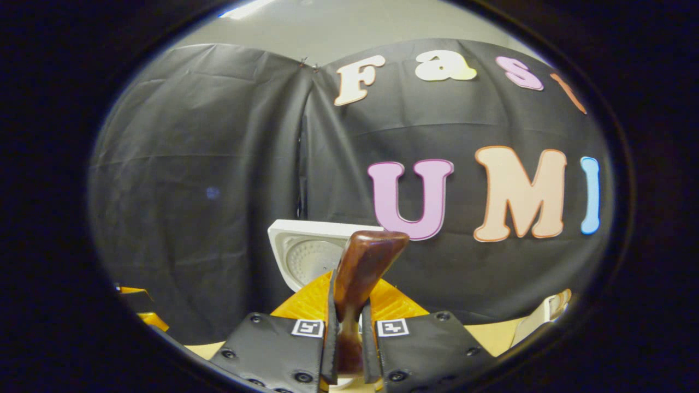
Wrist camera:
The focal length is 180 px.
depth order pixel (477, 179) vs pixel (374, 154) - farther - Pixel (374, 154).
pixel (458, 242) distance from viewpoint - 43.9 centimetres.
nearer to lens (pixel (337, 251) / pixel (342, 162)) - Pixel (337, 251).
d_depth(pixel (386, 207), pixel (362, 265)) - 50.0 centimetres.
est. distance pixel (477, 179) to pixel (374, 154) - 34.6 centimetres.
